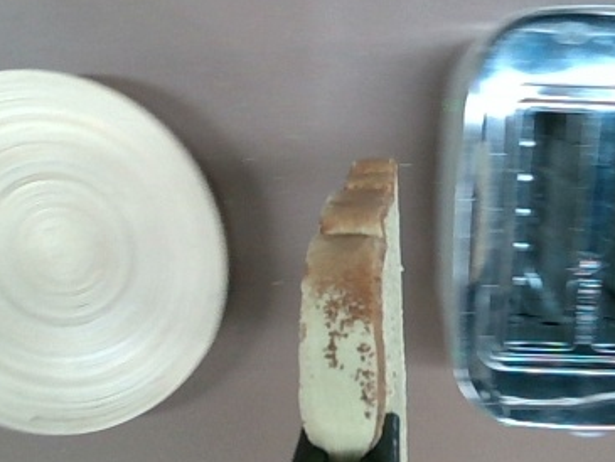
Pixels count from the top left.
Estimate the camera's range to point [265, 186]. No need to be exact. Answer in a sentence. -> The depth is 559 mm.
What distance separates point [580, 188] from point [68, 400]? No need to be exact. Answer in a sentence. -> The distance is about 457 mm.
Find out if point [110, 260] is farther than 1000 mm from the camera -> no
